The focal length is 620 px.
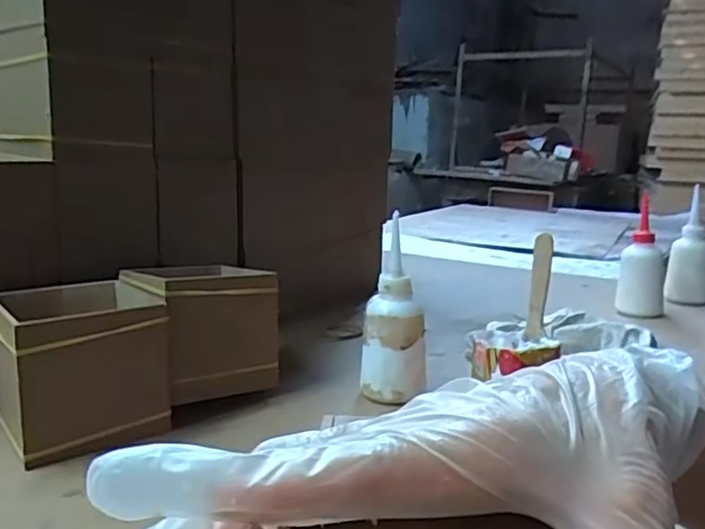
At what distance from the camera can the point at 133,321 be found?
482 millimetres

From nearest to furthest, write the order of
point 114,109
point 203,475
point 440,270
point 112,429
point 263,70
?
point 203,475
point 112,429
point 114,109
point 263,70
point 440,270

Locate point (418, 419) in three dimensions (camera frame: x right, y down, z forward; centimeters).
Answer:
(2.0, 4.8, 19.3)

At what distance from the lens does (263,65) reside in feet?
2.467

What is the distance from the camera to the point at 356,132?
1024 mm

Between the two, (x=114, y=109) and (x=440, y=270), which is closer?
(x=114, y=109)

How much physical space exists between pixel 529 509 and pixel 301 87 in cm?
76.1

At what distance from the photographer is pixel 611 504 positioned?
17.3cm

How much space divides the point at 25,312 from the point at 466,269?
0.812m

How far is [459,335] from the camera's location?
78.4cm

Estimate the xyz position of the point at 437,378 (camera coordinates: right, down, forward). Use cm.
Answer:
(9.2, 12.4, 68.1)

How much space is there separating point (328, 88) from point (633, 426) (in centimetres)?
77.8

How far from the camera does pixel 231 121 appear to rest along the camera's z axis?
2.993ft

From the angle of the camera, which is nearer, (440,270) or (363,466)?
(363,466)

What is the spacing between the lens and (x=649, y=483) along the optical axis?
0.179m

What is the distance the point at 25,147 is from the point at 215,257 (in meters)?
0.243

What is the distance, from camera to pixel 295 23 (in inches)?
32.38

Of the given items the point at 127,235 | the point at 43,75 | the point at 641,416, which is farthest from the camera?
the point at 127,235

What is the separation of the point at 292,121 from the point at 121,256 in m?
0.459

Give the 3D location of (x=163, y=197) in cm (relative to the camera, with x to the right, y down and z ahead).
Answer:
(-20.3, -7.2, 67.1)

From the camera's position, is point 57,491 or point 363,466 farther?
point 57,491

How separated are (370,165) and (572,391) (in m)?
0.954

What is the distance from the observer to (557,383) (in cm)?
20.9
